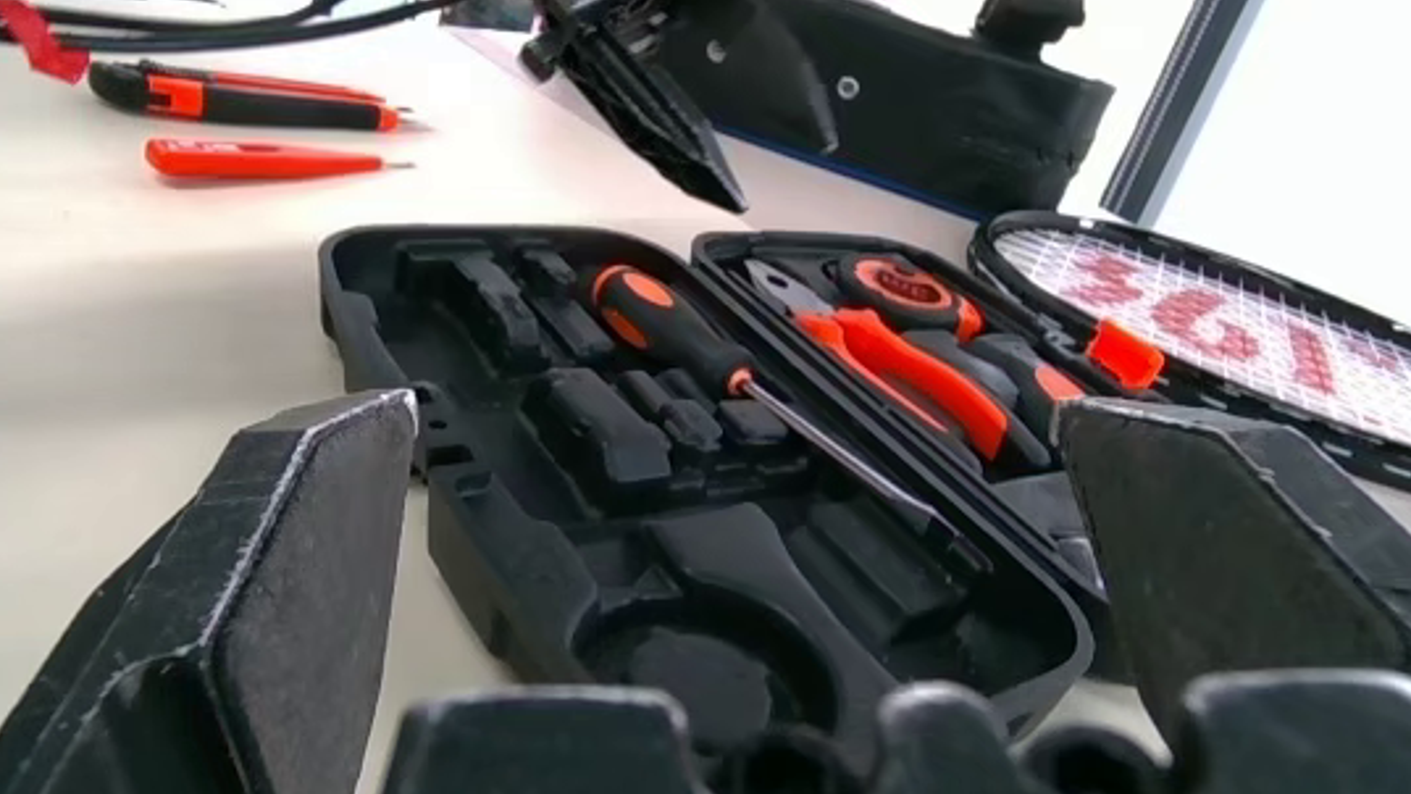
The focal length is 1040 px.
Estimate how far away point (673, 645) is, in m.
0.227
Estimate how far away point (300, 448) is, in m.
0.076
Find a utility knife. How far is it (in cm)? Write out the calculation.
Pixel: (235, 95)
Edge pixels: (88, 80), (406, 122)
Apparent span = sqrt((406 - 88)^2 + (122 - 80)^2) = 321 px
True span ≈ 14.6 cm
Depth = focal length * true span / apparent span = 1040 * 14.6 / 321 = 47.3 cm
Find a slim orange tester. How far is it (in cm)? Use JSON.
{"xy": [261, 161], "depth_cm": 42.9}
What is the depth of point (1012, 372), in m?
0.367
